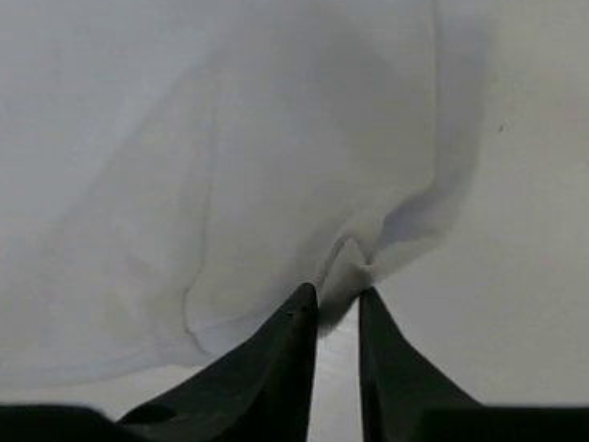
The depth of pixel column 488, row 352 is 325 millimetres.
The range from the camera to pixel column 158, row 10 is 232 millimetres.
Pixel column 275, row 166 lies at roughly 249 millimetres from the camera.
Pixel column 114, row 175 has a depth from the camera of 249 millimetres.
